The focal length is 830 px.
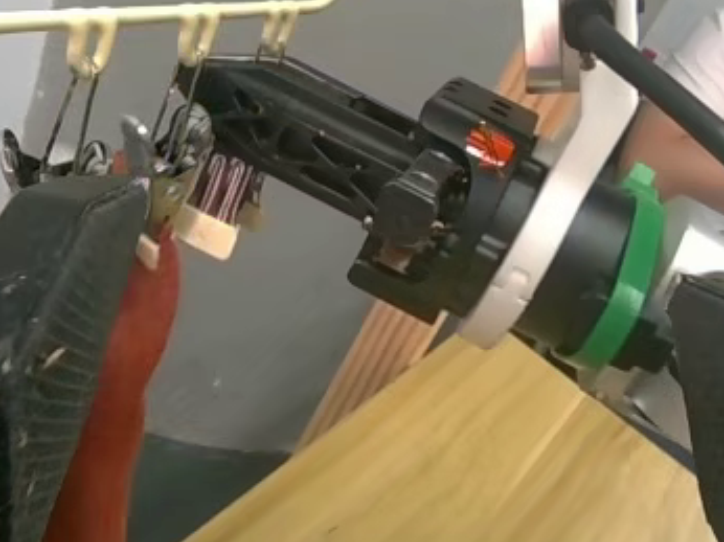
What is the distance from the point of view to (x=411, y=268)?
21.5 centimetres

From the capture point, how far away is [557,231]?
207mm

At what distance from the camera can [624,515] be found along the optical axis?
503 mm

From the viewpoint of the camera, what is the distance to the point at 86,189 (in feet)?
0.284

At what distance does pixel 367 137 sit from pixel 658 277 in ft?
0.274

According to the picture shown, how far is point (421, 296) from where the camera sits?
0.716ft

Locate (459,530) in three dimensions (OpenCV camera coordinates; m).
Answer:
(0.054, 0.142, 0.465)

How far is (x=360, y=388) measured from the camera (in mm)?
623

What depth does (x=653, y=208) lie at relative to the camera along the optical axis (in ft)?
0.721

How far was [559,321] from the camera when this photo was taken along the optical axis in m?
0.220

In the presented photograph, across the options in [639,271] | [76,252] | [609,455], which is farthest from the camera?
[609,455]

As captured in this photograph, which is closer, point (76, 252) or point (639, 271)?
point (76, 252)

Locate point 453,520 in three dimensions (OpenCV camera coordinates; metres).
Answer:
(0.051, 0.137, 0.469)

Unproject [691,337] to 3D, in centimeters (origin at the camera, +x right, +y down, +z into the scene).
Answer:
(3.8, 0.8, 9.6)

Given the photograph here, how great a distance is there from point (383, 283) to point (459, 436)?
334mm

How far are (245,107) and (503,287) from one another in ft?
0.264

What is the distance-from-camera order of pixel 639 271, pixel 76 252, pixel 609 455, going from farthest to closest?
pixel 609 455
pixel 639 271
pixel 76 252

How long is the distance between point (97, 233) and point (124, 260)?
0.043 ft

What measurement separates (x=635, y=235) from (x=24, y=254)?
0.172 meters

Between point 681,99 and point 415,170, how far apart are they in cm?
6.5

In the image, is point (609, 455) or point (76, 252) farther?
point (609, 455)

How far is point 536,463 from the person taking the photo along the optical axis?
20.67 inches
